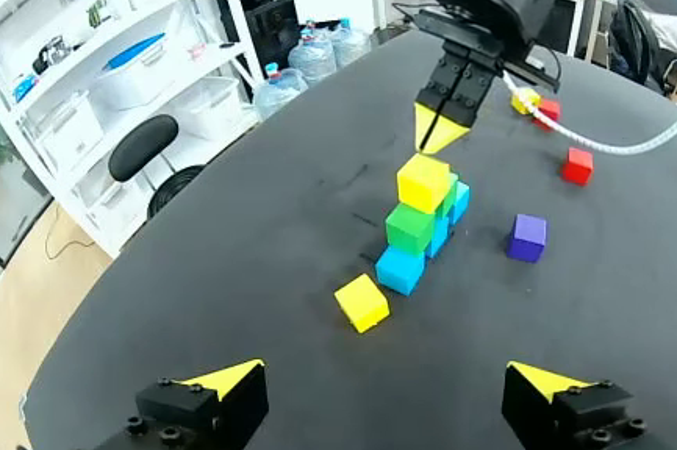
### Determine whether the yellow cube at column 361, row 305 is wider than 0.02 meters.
yes

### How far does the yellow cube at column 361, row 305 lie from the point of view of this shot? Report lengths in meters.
approx. 0.25 meters

